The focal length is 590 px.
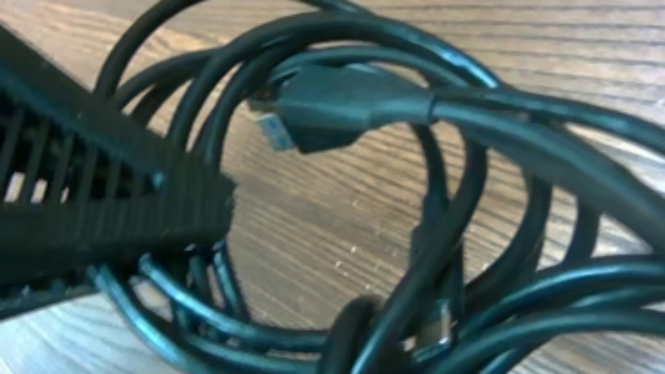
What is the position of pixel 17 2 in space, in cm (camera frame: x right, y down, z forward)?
(-29.8, -17.4, 55.3)

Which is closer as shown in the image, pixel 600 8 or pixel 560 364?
pixel 560 364

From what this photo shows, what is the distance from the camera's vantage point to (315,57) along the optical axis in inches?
5.46

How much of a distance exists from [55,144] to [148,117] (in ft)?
0.086

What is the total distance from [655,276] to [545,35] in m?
0.178

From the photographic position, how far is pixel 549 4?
0.257m

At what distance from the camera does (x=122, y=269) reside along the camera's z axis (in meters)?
0.109

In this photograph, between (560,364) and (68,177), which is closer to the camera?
(68,177)

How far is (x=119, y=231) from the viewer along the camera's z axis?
0.105 meters

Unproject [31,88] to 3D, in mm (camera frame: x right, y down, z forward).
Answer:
(-57, -19, 110)

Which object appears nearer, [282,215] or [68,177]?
[68,177]

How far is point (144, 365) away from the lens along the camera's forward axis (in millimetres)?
347

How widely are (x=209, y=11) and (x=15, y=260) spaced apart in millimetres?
313

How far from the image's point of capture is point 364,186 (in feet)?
0.945

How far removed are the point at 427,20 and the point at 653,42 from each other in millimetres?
98

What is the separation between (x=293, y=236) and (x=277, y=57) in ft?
0.574

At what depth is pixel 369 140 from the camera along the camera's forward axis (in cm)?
29.3

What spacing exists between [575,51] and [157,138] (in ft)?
0.620

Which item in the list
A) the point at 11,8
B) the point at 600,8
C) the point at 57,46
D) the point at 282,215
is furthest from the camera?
the point at 11,8

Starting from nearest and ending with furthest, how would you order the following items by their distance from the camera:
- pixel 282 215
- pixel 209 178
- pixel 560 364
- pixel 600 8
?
pixel 209 178 → pixel 560 364 → pixel 600 8 → pixel 282 215

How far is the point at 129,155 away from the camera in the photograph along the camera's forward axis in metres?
0.115

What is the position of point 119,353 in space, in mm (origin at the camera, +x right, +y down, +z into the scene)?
(-137, 106, 364)

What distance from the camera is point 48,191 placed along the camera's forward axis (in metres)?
0.107
